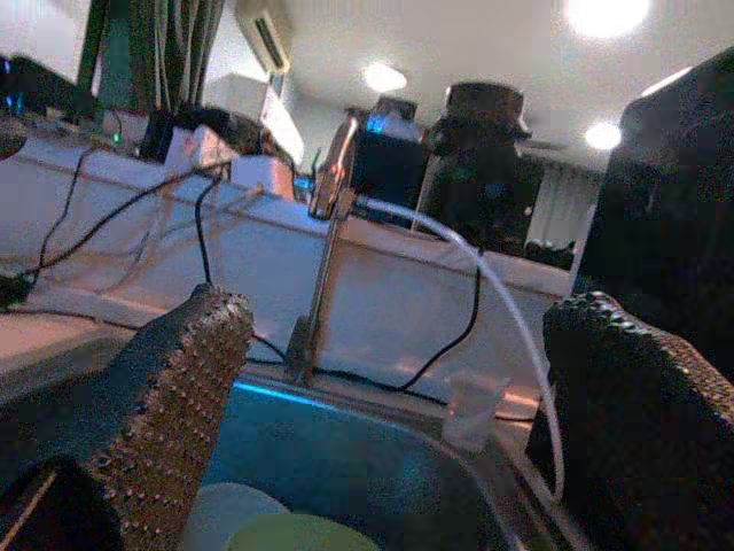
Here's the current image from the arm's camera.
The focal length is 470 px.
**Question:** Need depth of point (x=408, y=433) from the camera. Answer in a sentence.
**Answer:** Point (x=408, y=433) is at a depth of 21.8 inches.

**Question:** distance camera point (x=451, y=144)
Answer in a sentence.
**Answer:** The distance from the camera to point (x=451, y=144) is 30.6 inches.

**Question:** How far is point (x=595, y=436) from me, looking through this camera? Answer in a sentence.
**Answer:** Point (x=595, y=436) is at a depth of 3.3 inches.

